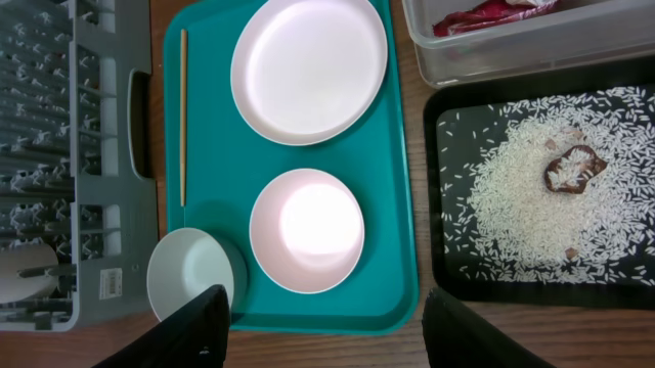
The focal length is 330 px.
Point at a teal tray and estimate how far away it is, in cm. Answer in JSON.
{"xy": [235, 162], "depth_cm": 41.0}
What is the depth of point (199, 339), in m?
0.075
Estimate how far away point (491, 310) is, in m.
0.305
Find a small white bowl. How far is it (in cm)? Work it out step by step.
Location: (305, 216)
Opposite edges: (307, 169), (307, 292)
Apparent size = 292 - 169 = 123 px
True size ≈ 12.2 cm
Distance from the camera = focal length * true size / apparent size = 330 * 12.2 / 123 = 32.7 cm
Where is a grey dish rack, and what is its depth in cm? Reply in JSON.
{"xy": [78, 198], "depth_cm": 35.8}
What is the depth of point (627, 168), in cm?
27.5
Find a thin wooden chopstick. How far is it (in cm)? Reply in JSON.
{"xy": [182, 42], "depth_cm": 44.9}
